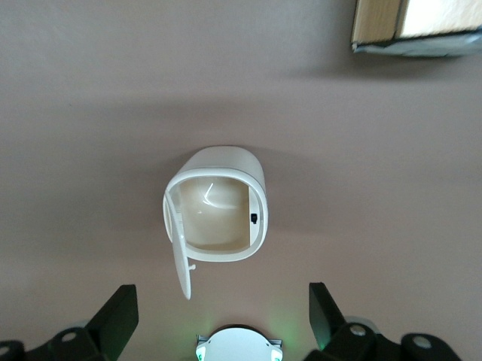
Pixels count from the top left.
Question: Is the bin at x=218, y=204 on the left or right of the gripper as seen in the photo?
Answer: Left!

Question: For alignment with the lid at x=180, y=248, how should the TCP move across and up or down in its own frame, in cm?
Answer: Move 6.7 centimeters left and 5.1 centimeters down.

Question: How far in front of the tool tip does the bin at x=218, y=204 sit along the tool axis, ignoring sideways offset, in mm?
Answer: Around 334 millimeters forward.

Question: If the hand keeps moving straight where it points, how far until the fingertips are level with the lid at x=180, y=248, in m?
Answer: About 0.183 meters.

